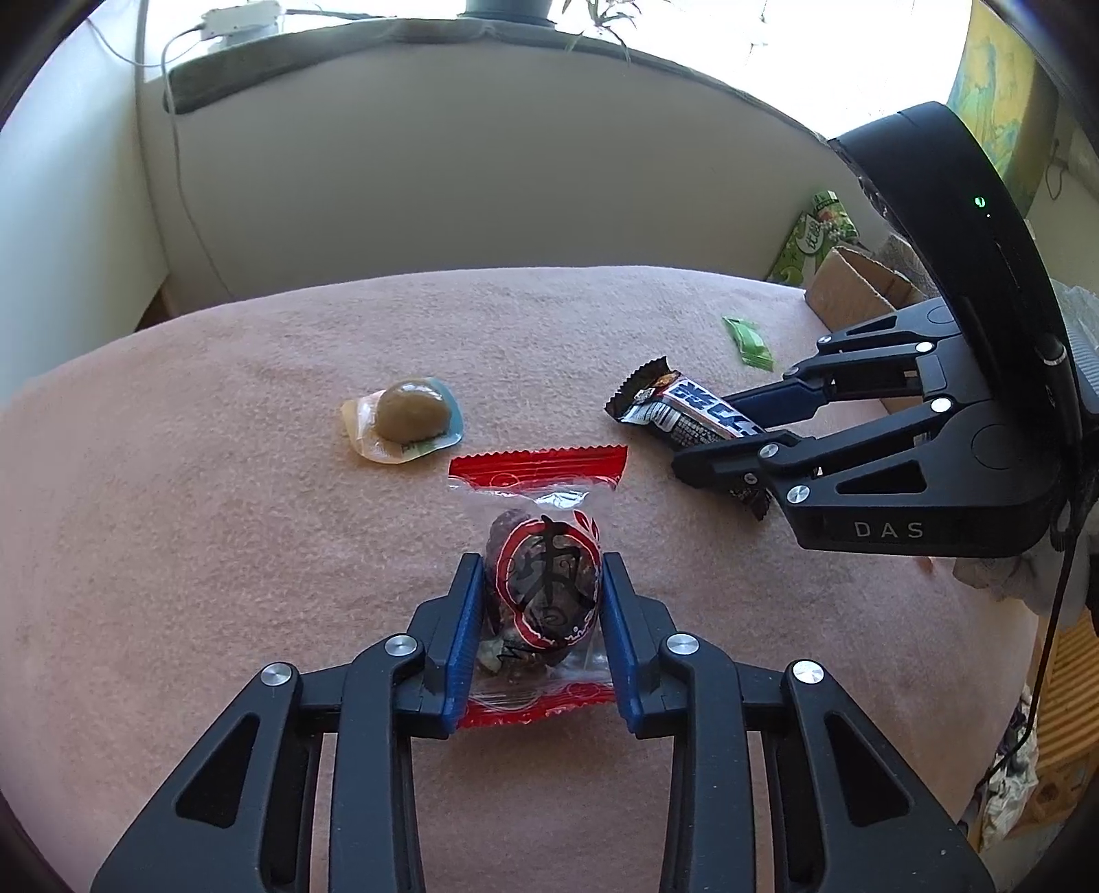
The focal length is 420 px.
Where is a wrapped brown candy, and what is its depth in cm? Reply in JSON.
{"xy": [408, 416], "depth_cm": 14.7}
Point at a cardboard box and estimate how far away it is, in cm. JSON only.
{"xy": [852, 289], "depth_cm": 24.8}
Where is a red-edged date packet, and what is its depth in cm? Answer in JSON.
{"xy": [542, 584], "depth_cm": 9.8}
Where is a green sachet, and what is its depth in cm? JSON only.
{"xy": [749, 344], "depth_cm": 22.7}
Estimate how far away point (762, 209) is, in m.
0.67
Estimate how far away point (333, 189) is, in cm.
43.1
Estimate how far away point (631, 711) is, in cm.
6.7
